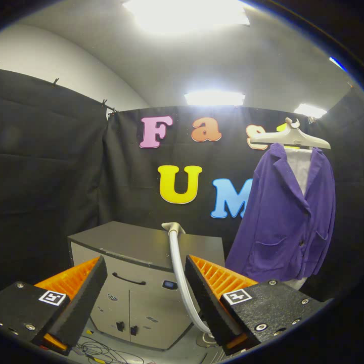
Find the depth of the point at column 42, row 255.
0.582 m
How far away from the viewer does the point at column 162, row 149 sit?
1.185 m
distance from the point at column 75, row 190 to the point at column 225, row 159?
1.027 m
Could you estimate how far the point at column 133, row 229 is from the camera?
0.641 m
